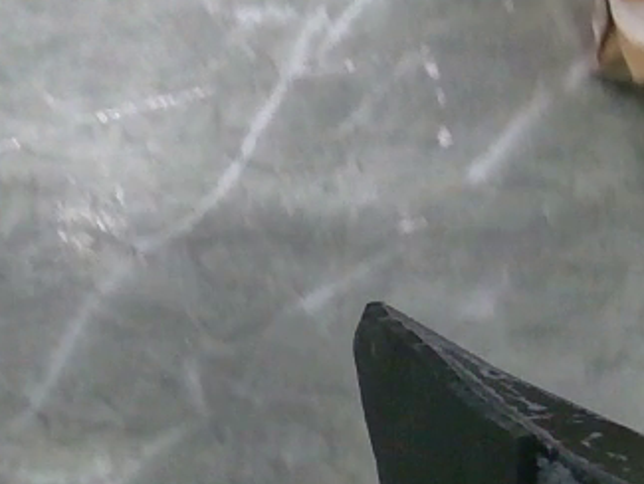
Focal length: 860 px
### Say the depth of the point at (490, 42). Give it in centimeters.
19.3 cm.

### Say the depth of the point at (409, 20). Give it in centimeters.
19.5 cm.

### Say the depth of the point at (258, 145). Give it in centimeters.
18.5 cm.

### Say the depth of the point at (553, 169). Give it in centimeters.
18.5 cm.

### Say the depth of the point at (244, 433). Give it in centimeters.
16.6 cm.

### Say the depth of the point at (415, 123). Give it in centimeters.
18.7 cm.

